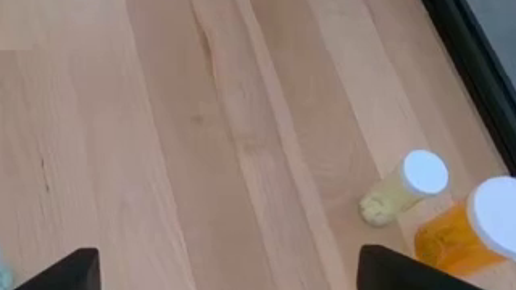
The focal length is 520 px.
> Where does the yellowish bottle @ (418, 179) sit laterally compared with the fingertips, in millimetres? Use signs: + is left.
-114
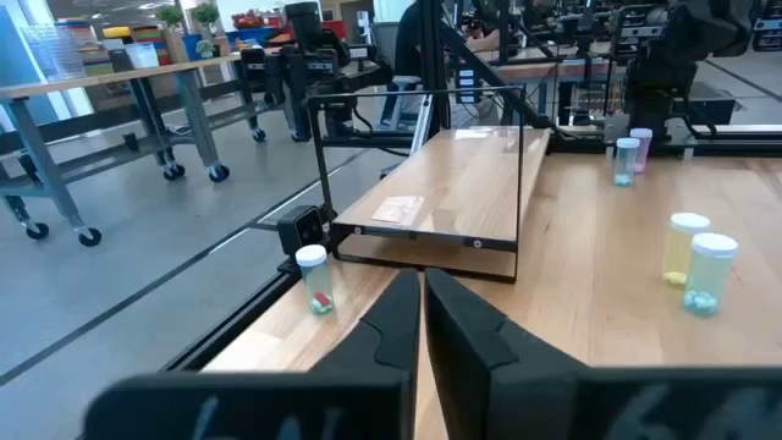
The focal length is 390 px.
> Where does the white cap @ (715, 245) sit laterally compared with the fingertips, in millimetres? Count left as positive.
-230
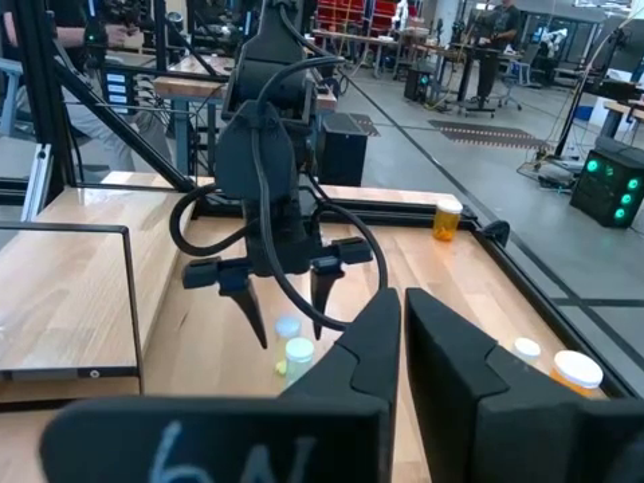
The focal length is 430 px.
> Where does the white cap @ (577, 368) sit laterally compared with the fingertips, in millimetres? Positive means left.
-212
